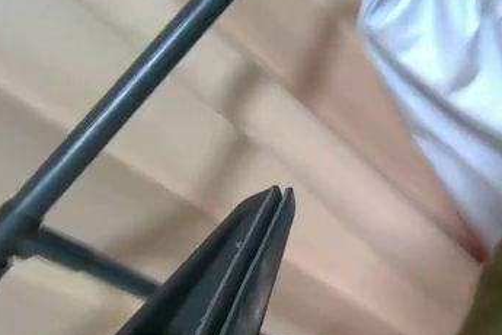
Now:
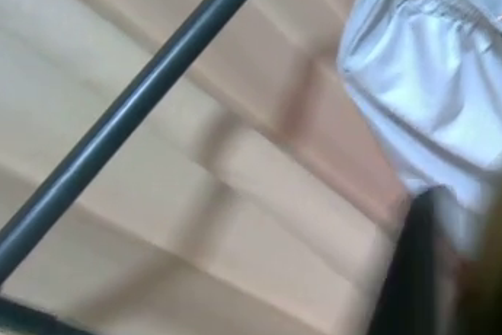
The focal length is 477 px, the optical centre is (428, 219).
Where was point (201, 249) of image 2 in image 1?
[219, 200]
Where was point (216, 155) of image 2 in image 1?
[238, 106]
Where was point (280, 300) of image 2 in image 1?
[294, 253]
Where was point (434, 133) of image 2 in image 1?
[450, 96]
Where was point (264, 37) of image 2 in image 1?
out of view
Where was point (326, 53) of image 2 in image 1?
[347, 12]
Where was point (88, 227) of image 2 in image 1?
[115, 171]
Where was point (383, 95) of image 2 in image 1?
[402, 55]
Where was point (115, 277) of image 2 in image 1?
[140, 221]
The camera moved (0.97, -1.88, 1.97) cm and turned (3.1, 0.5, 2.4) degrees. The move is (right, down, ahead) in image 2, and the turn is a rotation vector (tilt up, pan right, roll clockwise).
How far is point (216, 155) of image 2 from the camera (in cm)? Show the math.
Match in image 1: (238, 106)
Lens distortion: small
With the camera's turn undone = (238, 106) rotated by (-3.1, -0.5, -2.4) degrees = (231, 141)
Shift in x = 231 - 216 = 15 px
Pixels from centre = 231 - 428 = -197 px
Depth = (focal length * move right - pixels from centre * move ahead) / shift = (477 * 0.97 - (-197) * 1.97) / 15 = (462.69 - (-388.09)) / 15 = 850.78 / 15 = 56.7 cm
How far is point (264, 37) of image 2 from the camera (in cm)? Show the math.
Match in image 1: out of view, so can't triangulate
Depth ~ 55.1 cm
